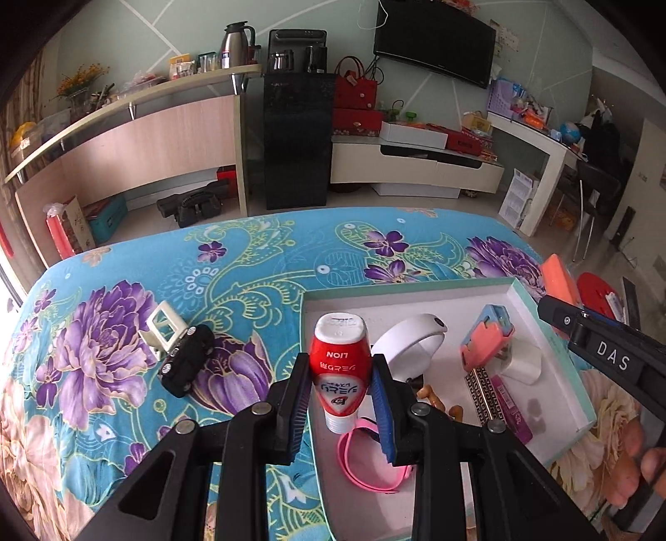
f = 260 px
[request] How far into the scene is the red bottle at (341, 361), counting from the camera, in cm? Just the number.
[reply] 10
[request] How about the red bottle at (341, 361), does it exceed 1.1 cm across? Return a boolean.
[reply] True
